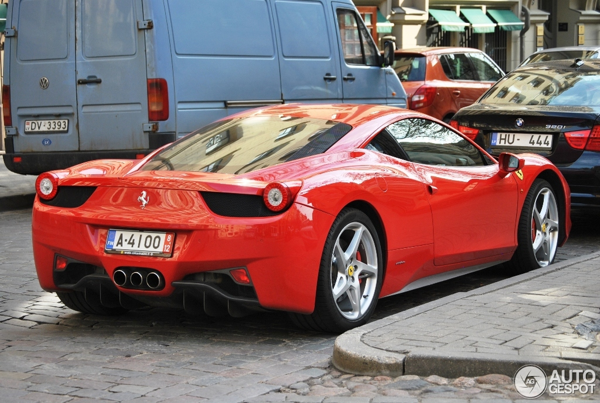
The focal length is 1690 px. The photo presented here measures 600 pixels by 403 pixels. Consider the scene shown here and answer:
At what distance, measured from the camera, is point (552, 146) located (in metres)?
14.7

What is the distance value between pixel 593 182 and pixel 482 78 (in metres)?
14.5

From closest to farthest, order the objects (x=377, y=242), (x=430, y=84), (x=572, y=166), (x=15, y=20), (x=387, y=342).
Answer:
(x=387, y=342)
(x=377, y=242)
(x=572, y=166)
(x=15, y=20)
(x=430, y=84)

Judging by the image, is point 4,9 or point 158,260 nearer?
point 158,260

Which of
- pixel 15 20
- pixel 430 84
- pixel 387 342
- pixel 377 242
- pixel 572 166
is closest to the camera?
pixel 387 342

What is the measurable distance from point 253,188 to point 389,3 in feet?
126

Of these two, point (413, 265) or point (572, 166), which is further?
point (572, 166)

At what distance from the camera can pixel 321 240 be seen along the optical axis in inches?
341

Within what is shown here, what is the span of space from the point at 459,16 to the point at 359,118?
41.6 m

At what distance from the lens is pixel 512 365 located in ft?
23.7

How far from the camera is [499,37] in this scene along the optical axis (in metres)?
55.8

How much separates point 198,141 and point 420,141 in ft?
4.72

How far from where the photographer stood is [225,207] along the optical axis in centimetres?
851

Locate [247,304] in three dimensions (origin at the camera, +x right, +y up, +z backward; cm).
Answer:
(-26, -52, -858)

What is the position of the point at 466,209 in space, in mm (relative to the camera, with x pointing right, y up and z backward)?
(1061, -52, -10790)

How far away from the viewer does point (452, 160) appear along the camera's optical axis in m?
11.1

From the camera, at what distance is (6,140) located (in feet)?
61.5

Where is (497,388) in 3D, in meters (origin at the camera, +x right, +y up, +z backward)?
(0.82, -0.78, -7.02)

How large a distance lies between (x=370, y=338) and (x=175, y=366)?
37.0 inches

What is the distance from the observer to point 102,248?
8.87m

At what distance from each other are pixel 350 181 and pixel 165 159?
1.38 metres

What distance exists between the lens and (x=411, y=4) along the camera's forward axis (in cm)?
4756

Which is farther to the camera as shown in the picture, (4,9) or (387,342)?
(4,9)
